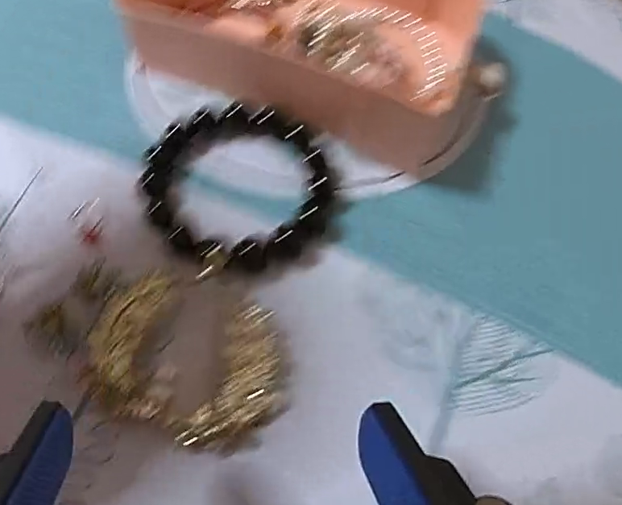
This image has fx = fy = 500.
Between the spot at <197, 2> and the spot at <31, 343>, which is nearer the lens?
The spot at <31, 343>

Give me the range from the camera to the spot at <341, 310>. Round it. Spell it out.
Eight inches

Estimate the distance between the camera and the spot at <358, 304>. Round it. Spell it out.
Eight inches

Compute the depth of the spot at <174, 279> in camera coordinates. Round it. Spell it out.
Eight inches

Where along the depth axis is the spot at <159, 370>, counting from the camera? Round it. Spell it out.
Seven inches

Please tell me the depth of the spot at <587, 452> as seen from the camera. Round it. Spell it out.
Seven inches

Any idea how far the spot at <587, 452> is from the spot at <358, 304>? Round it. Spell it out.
Five inches

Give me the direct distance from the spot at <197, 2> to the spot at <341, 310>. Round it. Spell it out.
Eight inches

